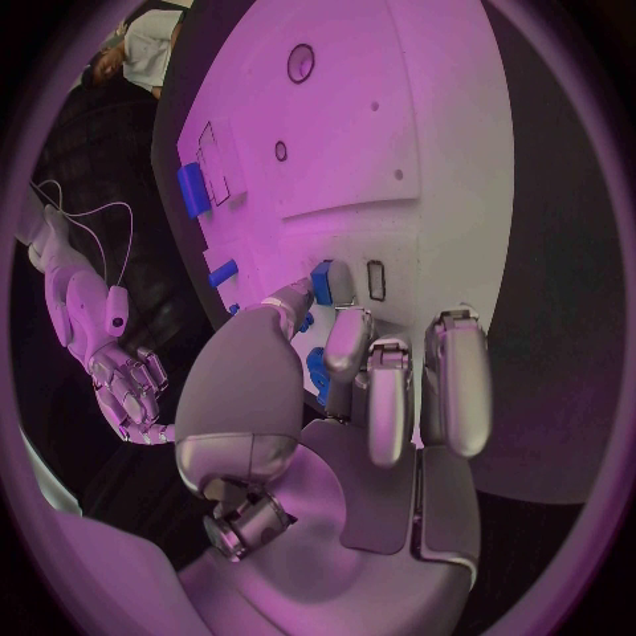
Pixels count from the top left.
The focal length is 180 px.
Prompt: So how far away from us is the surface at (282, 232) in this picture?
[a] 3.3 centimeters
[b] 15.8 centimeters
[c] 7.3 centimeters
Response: [b] 15.8 centimeters

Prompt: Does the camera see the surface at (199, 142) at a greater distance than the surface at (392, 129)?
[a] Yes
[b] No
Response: [a] Yes

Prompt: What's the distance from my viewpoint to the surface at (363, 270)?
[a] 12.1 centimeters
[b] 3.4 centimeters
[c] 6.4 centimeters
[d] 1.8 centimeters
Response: [a] 12.1 centimeters

